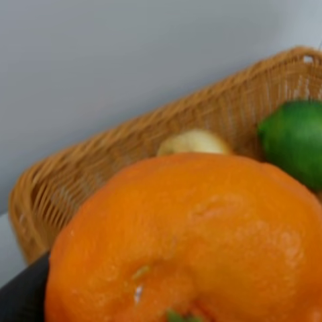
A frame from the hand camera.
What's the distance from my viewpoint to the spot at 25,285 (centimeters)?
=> About 10 centimeters.
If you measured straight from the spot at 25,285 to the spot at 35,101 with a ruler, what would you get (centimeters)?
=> About 25 centimeters.
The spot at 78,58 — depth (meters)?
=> About 0.31 meters.
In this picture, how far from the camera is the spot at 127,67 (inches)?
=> About 14 inches.
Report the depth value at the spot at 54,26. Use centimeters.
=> About 28 centimeters.
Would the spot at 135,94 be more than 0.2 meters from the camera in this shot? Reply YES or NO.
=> YES.
